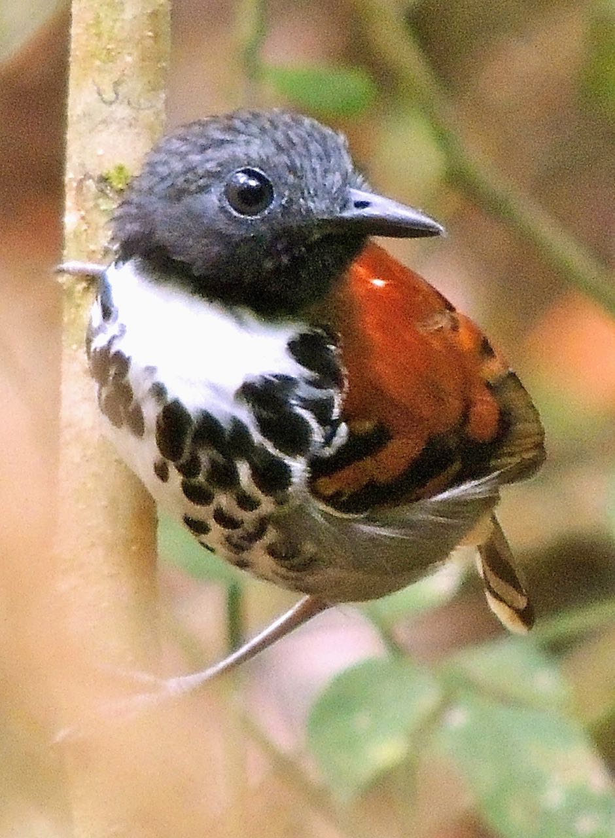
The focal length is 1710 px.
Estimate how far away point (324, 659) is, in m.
0.460
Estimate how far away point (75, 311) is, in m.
0.275
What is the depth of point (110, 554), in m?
0.259
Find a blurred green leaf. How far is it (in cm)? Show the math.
Location: (369, 721)
Endpoints: (322, 775), (417, 666)
Apparent size = √((417 - 322)² + (775 - 666)²) = 145 px
Physical size ≈ 2.8 cm
Depth = focal length · physical size / apparent size = 1710 · 2.8 / 145 = 33.0 cm
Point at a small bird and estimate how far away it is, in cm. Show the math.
Location: (301, 374)
Endpoints: (155, 147), (515, 629)
Apparent size = √((515 - 155)² + (629 - 147)²) = 602 px
Physical size ≈ 8.9 cm
Depth = focal length · physical size / apparent size = 1710 · 8.9 / 602 = 25.3 cm
